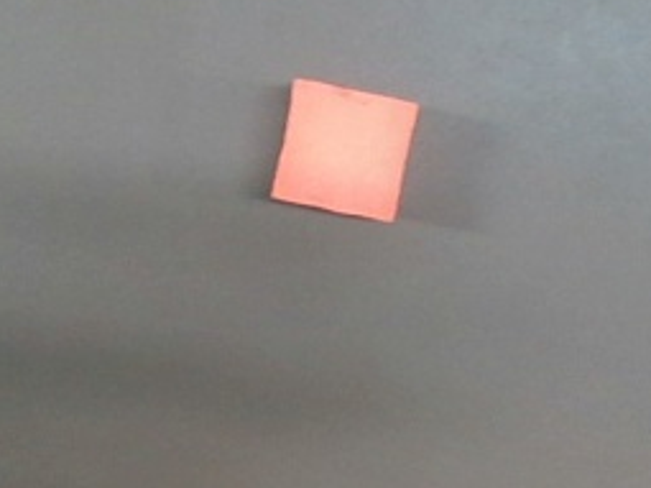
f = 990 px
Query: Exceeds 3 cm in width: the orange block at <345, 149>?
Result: Yes
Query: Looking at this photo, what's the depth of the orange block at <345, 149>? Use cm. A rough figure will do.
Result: 50
